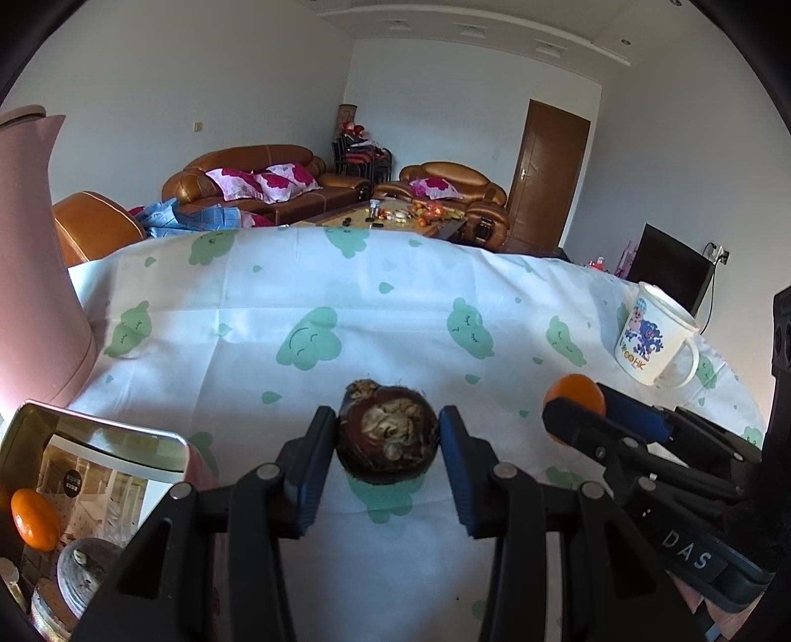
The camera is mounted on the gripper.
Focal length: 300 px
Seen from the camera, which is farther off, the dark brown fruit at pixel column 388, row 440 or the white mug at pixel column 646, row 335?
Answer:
The white mug is the farther one.
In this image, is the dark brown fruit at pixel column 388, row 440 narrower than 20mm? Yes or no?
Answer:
No.
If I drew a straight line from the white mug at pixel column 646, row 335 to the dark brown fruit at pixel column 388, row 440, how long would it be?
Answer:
About 32.3cm, straight-line.
